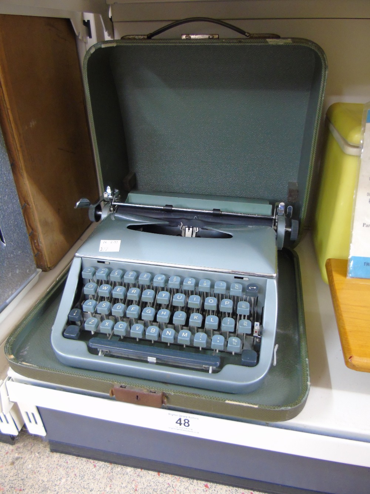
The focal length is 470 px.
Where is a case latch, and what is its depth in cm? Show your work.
Pixel: (138, 396)
Opposite edges: (109, 391), (165, 401)
Span in the image = sqrt((165 - 109)**2 + (401 - 391)**2) = 57 px
Actual span ~ 6.2 cm
Distance from the camera = focal length * actual span / span in the image = 470 * 6.2 / 57 = 51.1 cm
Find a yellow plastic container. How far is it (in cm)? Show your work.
Pixel: (337, 182)
Opposite edges: (326, 282), (346, 102)
Span in the image = sqrt((346 - 326)**2 + (282 - 102)**2) = 181 px
Actual span ~ 23.0 cm
Distance from the camera = focal length * actual span / span in the image = 470 * 23.0 / 181 = 59.7 cm
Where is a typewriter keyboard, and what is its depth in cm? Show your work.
Pixel: (167, 318)
Opposite edges: (72, 308), (261, 329)
Span in the image = sqrt((261 - 72)**2 + (329 - 308)**2) = 190 px
Actual span ~ 22.5 cm
Distance from the camera = focal length * actual span / span in the image = 470 * 22.5 / 190 = 55.7 cm
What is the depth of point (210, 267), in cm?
55.5
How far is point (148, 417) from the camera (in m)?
0.523
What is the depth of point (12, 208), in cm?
62.1
